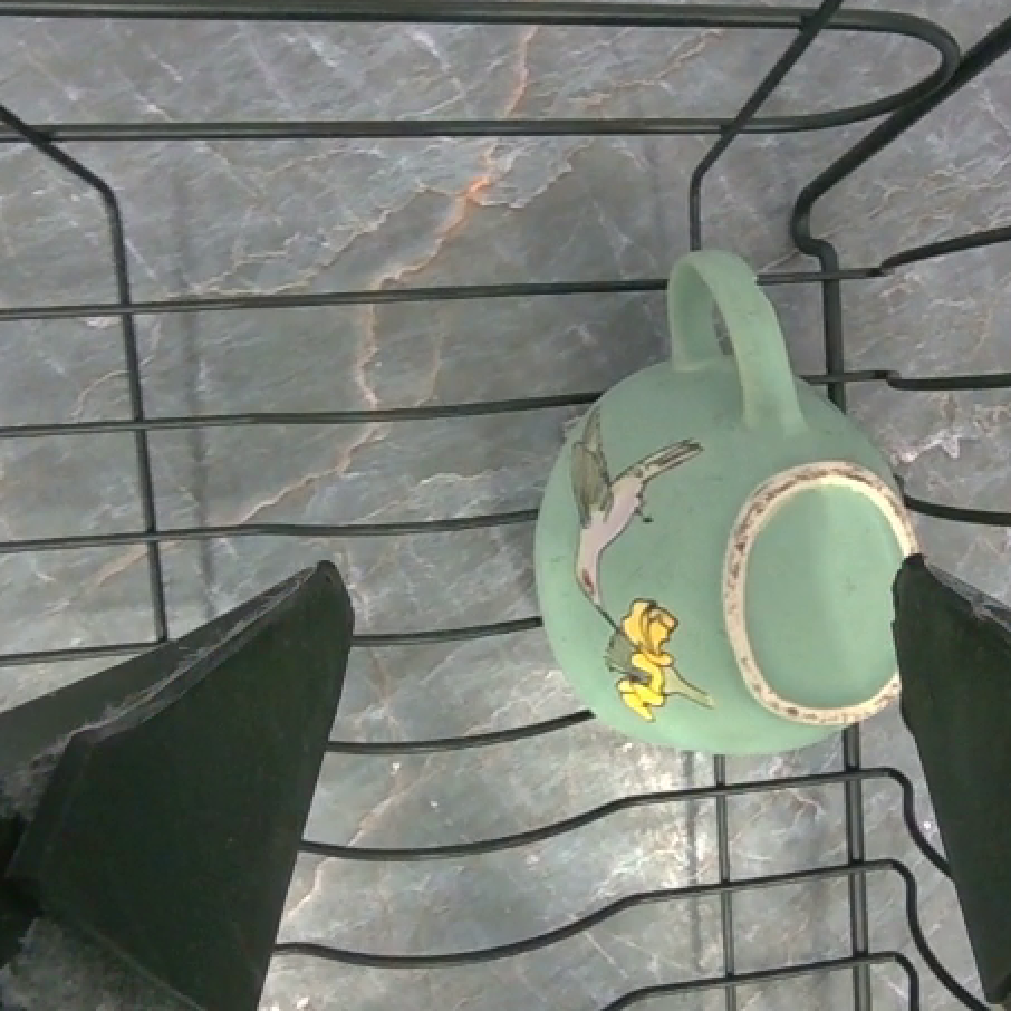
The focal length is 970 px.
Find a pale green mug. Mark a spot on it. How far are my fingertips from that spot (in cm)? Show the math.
Where the fingertips would meet: pixel (618, 587), depth ≈ 15.0 cm
Pale green mug: pixel (721, 525), depth ≈ 17.4 cm
Ahead = object depth - fingertip depth = 17.4 - 15.0 = 2.4 cm
Right of the fingertips ≈ 1.8 cm
Down from the fingertips ≈ -0.8 cm
Distance = sqrt(ahead^2 + right^2 + down^2) = sqrt(2.4^2 + 1.8^2 + (-0.8)^2) = 3.1 cm
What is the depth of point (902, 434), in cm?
27.4
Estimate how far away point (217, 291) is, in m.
0.240
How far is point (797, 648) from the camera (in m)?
0.177
